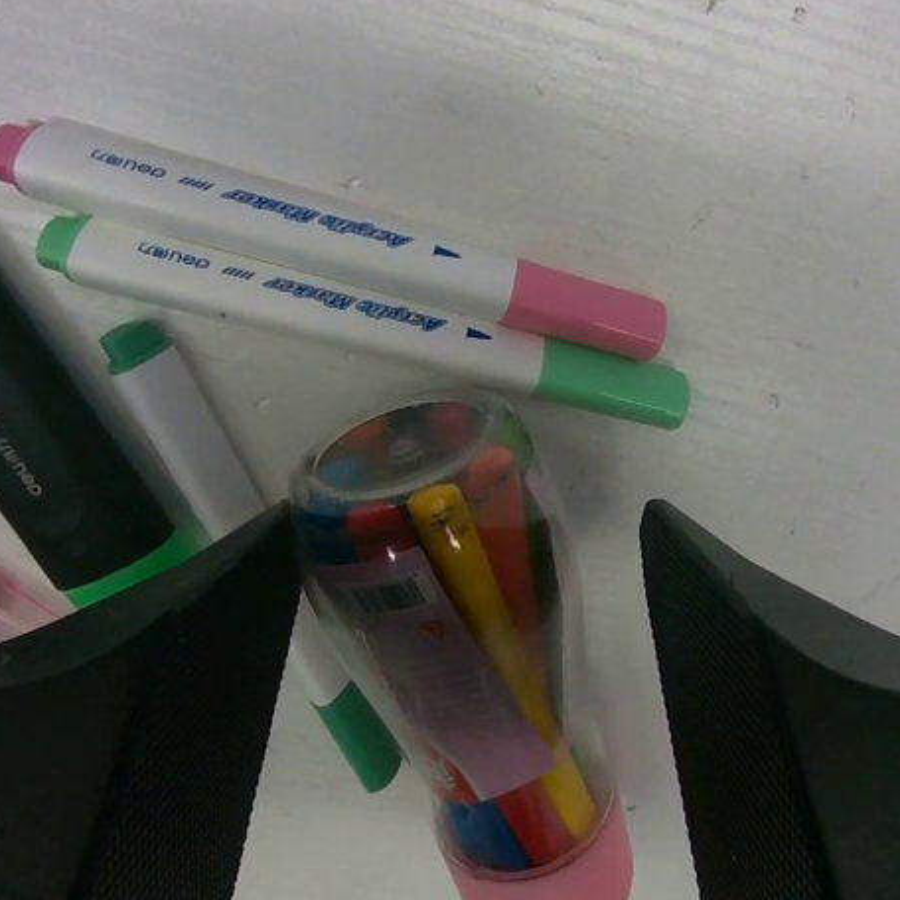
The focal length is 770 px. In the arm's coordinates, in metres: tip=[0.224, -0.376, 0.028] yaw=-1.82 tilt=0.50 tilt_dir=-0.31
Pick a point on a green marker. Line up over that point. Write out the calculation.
Green marker: at (354, 322)
Spot straight below the gripper: (463, 559)
Gap right in the image ≈ -0.019 m
Gap up in the image ≈ 0.044 m
Image right, in the arm's axes = (cos(yaw), sin(yaw)) = (cos(-1.82), sin(-1.82)) = (-0.247, -0.969)
Image up, in the arm's axes = (-sin(yaw), cos(yaw)) = (0.969, -0.247)
Move = gap right × image right + gap up × image up = -0.019 × (-0.247, -0.969) + 0.044 × (0.969, -0.247) = (0.047, 0.008) m
New position = tip + move = (0.224, -0.376) + (0.047, 0.008) = (0.271, -0.368) m
Distance to move = √(0.047² + 0.008²) = 0.048 m
Lined up to begin with (within 0.02 m)? 0.048 ≥ 0.02, so no
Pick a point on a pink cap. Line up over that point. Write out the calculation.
Pink cap: at (589, 871)
Spot straight below the gripper: (463, 559)
Gap right in the image ≈ 0.026 m
Gap up in the image ≈ -0.065 m
Image right, in the arm's axes = (cos(yaw), sin(yaw)) = (cos(-1.82), sin(-1.82)) = (-0.247, -0.969)
Image up, in the arm's axes = (-sin(yaw), cos(yaw)) = (0.969, -0.247)
Move = gap right × image right + gap up × image up = 0.026 × (-0.247, -0.969) + (-0.065) × (0.969, -0.247) = (-0.069, -0.009) m
New position = tip + move = (0.224, -0.376) + (-0.069, -0.009) = (0.155, -0.385) m
Distance to move = √((-0.069)² + (-0.009)²) = 0.070 m
Lined up to begin with (within 0.02 m)? 0.070 ≥ 0.02, so no
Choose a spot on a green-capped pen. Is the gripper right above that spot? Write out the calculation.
Green-capped pen: at (186, 429)
Spot straight below the gripper: (463, 559)
Gap right in the image ≈ -0.054 m
Gap up in the image ≈ 0.022 m
Image right, in the arm's axes = (cos(yaw), sin(yaw)) = (cos(-1.82), sin(-1.82)) = (-0.247, -0.969)
Image up, in the arm's axes = (-sin(yaw), cos(yaw)) = (0.969, -0.247)
Move = gap right × image right + gap up × image up = -0.054 × (-0.247, -0.969) + 0.022 × (0.969, -0.247) = (0.035, 0.047) m
New position = tip + move = (0.224, -0.376) + (0.035, 0.047) = (0.259, -0.329) m
Distance to move = √(0.035² + 0.047²) = 0.059 m
Lined up (within 0.02 m)? 0.059 ≥ 0.02, so no
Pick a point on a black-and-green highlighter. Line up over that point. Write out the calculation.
Black-and-green highlighter: at (2, 429)
Spot straight below the gripper: (463, 559)
Gap right in the image ≈ -0.085 m
Gap up in the image ≈ 0.025 m
Image right, in the arm's axes = (cos(yaw), sin(yaw)) = (cos(-1.82), sin(-1.82)) = (-0.247, -0.969)
Image up, in the arm's axes = (-sin(yaw), cos(yaw)) = (0.969, -0.247)
Move = gap right × image right + gap up × image up = -0.085 × (-0.247, -0.969) + 0.025 × (0.969, -0.247) = (0.045, 0.076) m
New position = tip + move = (0.224, -0.376) + (0.045, 0.076) = (0.269, -0.300) m
Distance to move = √(0.045² + 0.076²) = 0.088 m
Lined up to begin with (within 0.02 m)? 0.088 ≥ 0.02, so no
